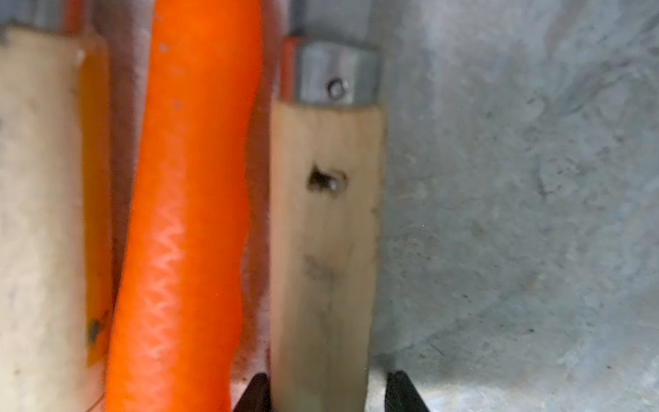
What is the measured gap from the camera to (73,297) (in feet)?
0.21

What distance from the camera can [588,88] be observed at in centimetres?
6.9

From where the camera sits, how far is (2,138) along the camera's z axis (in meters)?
0.05

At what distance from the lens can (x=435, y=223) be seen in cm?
8.1

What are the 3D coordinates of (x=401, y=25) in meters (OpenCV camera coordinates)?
(0.013, -0.032, 0.064)

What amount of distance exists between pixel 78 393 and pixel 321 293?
5.8cm

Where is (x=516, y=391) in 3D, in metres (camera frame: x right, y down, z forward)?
(0.054, 0.050, 0.102)

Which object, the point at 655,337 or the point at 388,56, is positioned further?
the point at 655,337

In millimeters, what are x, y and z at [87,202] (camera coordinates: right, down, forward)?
(-44, -1, 62)

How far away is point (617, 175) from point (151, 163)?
9.6 centimetres

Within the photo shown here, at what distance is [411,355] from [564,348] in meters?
0.04

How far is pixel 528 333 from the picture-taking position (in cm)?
9.4

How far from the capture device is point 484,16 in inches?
2.50

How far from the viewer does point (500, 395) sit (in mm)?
103

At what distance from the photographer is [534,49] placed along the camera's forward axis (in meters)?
0.07

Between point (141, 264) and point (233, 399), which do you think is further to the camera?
point (233, 399)

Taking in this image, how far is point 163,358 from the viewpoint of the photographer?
0.237ft

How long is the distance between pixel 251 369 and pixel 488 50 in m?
0.09

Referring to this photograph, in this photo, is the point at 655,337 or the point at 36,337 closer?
the point at 36,337
